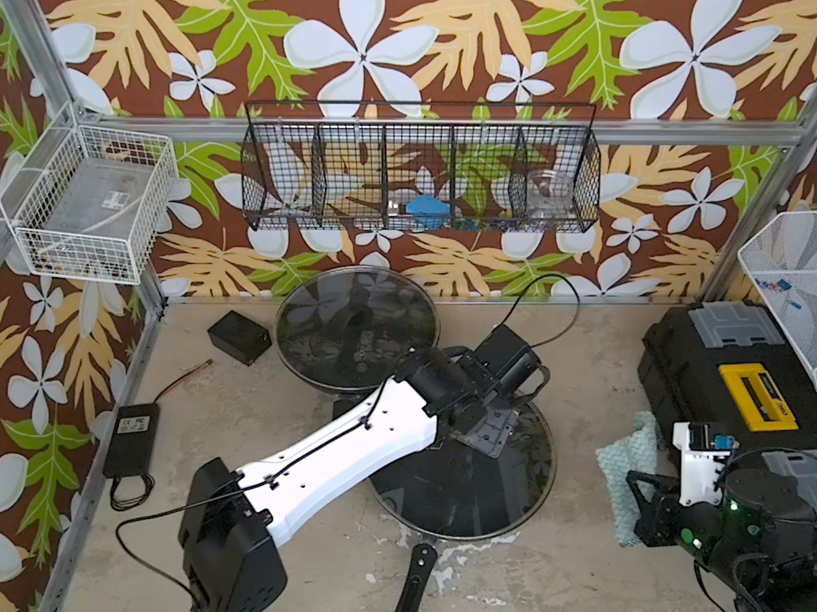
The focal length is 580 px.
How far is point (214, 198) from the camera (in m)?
1.075
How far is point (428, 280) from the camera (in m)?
1.243
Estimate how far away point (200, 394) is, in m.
1.079
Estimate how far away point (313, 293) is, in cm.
121.5
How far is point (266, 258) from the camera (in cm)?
120.1
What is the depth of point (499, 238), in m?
1.151
